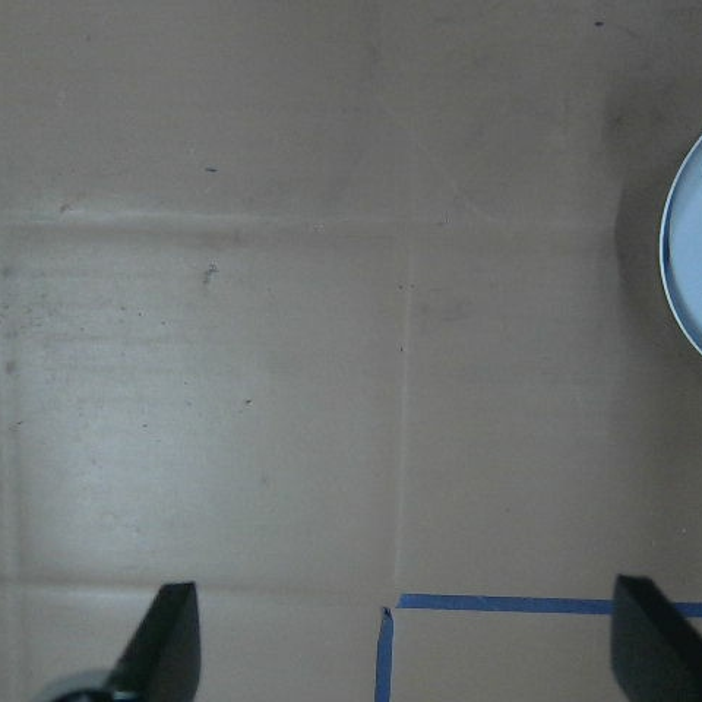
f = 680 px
1. right of the claw: the plate @ <682, 249>? (yes/no)
Yes.
2. If we only count the gripper's forward direction, how far is the plate @ <682, 249> from the fingertips? (in centimeters)
24.2 cm.
3. in the cam frame, jaws up or down toward the plate @ <682, 249>
Up.
